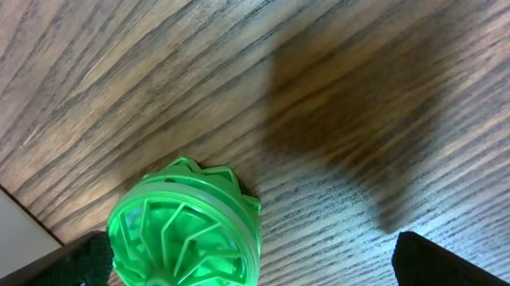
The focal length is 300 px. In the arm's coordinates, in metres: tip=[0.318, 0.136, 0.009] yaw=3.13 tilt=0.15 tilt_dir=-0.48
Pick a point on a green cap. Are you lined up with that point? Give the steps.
Green cap: at (184, 224)
Going straight down, the gripper lands at: (247, 249)
Error right in the picture ~ -0.018 m
Error up in the picture ~ 0.012 m
Picture right, in the arm's axes = (cos(yaw), sin(yaw)) = (cos(3.13), sin(3.13)) = (-1.000, 0.012)
Picture up, in the arm's axes = (-sin(yaw), cos(yaw)) = (-0.012, -1.000)
Move = error right * picture right + error up * picture up = -0.018 * (-1.000, 0.012) + 0.012 * (-0.012, -1.000) = (0.018, -0.012) m
Target = tip + move = (0.318, 0.136) + (0.018, -0.012) = (0.336, 0.124) m
Distance to move = sqrt(0.018**2 + (-0.012)**2) = 0.022 m
Lined up (within 0.02 m)? 0.022 >= 0.02, so no
